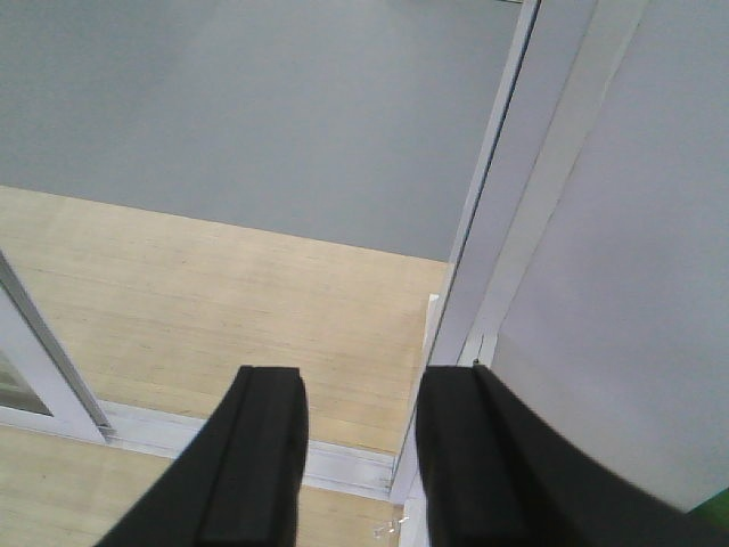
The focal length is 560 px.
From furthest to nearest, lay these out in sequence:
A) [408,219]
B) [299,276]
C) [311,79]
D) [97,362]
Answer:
1. [311,79]
2. [408,219]
3. [299,276]
4. [97,362]

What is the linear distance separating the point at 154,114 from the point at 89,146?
0.216 meters

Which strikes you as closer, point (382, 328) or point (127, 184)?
point (382, 328)

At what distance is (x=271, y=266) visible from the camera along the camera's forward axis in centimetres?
137.1

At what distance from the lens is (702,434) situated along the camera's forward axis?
27.42 inches

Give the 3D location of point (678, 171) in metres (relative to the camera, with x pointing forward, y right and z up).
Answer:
(0.431, 0.234, 0.061)

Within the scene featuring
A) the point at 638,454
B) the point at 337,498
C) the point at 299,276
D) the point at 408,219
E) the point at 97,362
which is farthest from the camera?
the point at 408,219

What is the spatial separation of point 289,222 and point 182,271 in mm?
303

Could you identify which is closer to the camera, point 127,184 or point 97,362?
point 97,362

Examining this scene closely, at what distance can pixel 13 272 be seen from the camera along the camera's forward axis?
72.1 centimetres

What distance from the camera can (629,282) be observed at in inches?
20.73

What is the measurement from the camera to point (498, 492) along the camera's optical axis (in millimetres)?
79

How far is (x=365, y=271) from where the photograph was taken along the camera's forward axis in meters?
1.384

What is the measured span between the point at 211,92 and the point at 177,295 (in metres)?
0.783

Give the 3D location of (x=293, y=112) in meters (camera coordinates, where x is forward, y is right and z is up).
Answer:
(1.788, -0.232, 0.443)

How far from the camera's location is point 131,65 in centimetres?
184.0

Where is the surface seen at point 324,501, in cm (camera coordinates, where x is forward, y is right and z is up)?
(102.5, -7.7, -44.9)

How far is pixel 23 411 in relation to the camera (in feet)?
3.305

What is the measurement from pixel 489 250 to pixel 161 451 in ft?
2.652

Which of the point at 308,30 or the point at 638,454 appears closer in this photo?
the point at 638,454

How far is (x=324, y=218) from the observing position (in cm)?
151.0

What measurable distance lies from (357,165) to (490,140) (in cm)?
125.6

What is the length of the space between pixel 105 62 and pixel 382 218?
3.528 ft
